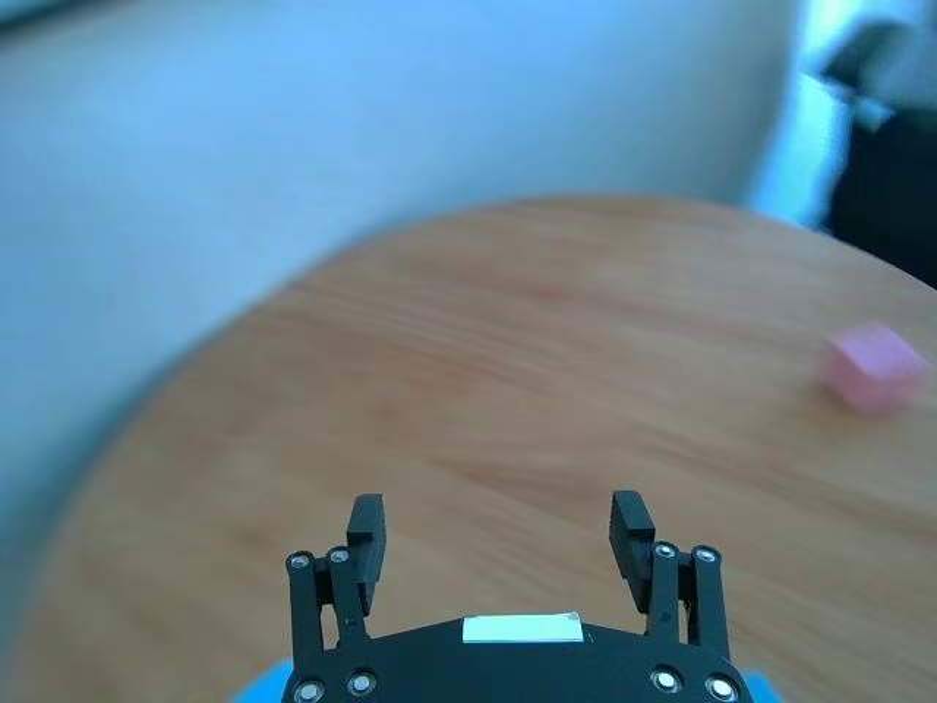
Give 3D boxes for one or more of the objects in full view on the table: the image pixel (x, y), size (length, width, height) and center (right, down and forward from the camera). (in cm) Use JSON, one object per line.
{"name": "pink cube", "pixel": [870, 366], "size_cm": [3.9, 3.2, 3.1], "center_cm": [22.0, 1.1, 31.5]}

